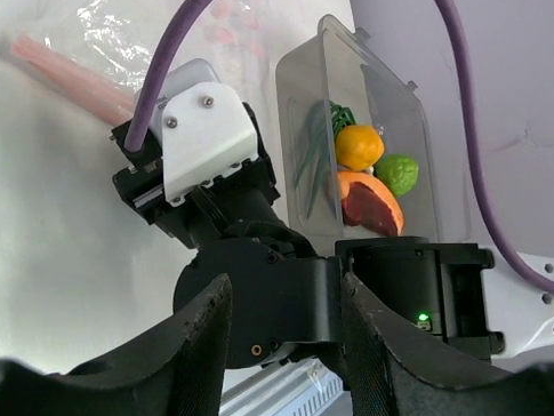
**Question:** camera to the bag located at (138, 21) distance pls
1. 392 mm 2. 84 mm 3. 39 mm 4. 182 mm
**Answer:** 1

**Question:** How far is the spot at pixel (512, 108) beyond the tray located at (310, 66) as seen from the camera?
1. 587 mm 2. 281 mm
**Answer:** 2

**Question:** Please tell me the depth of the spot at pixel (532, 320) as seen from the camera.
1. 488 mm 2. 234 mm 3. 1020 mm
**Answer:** 2

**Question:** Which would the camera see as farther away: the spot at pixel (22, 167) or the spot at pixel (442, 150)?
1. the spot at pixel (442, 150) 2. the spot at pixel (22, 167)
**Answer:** 1

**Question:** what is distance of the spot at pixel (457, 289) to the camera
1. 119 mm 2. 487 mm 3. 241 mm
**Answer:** 3

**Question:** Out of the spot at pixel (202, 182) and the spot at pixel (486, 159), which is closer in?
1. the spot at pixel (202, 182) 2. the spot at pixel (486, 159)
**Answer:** 1

